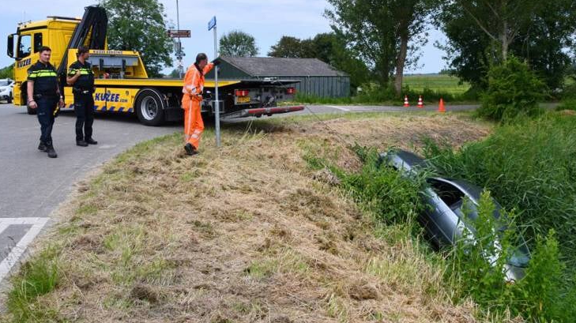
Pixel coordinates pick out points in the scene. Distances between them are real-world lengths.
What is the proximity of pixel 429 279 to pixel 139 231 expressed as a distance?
110 inches

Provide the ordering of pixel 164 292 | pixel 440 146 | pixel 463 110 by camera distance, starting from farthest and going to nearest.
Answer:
pixel 463 110 → pixel 440 146 → pixel 164 292

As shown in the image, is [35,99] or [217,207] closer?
[217,207]

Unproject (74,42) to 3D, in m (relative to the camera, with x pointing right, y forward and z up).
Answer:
(-5.75, 15.58, 3.22)

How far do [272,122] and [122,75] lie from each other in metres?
5.02

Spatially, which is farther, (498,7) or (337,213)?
(498,7)

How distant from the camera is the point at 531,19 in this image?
25.0m

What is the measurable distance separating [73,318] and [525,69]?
1673cm

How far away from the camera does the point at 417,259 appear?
5.93 meters

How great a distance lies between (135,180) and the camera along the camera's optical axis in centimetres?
742

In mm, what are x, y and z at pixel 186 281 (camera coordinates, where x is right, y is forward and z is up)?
(-779, 4449, -926)

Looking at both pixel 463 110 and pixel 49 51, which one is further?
pixel 463 110

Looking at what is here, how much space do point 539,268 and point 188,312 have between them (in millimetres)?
3208

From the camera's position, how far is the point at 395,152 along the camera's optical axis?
30.4ft

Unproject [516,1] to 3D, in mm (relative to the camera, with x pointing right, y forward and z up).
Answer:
(9374, 23216, 6552)

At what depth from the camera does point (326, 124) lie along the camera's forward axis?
13.7 m

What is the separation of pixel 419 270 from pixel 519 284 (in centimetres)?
93

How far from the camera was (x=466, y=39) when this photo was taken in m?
31.7

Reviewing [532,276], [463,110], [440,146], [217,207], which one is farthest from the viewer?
[463,110]

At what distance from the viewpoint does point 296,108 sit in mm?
11770

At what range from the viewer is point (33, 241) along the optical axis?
5.41 meters

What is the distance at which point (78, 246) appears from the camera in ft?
16.8

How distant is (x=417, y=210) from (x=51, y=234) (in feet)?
14.6
